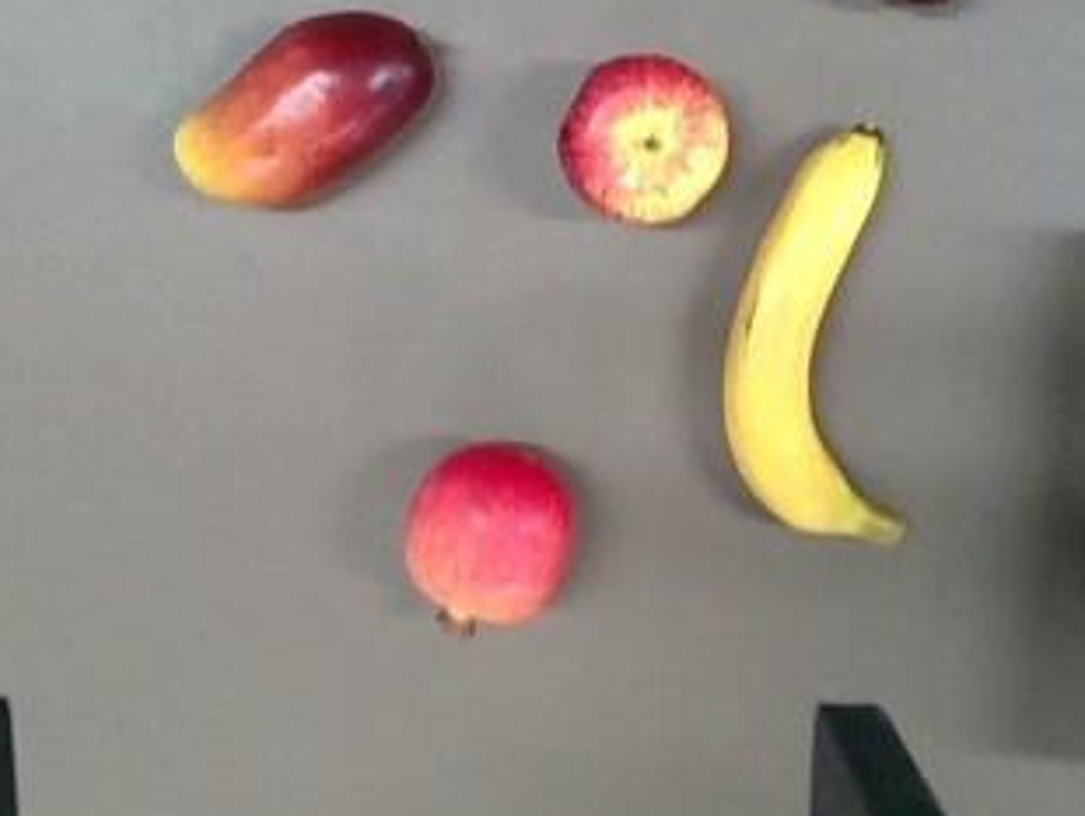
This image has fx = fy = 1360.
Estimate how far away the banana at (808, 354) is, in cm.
61.5
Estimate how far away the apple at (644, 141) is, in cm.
56.7
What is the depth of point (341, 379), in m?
0.649
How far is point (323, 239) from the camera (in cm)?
64.4
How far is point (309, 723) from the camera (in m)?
0.663
